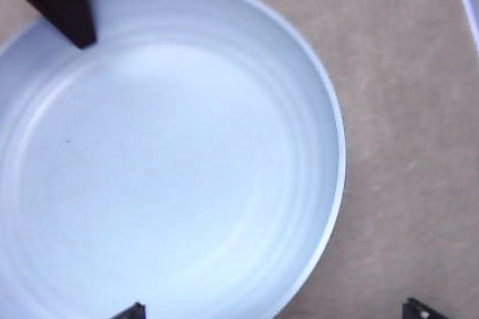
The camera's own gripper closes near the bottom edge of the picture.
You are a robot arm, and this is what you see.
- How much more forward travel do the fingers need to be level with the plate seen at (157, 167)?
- 13.7 centimetres
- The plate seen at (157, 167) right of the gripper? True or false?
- False
